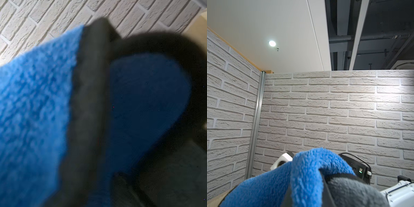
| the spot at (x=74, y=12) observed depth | 638mm. |
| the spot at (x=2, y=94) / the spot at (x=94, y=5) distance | 676mm. |
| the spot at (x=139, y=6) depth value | 683mm. |
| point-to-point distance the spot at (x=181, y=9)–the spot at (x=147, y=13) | 117mm. |
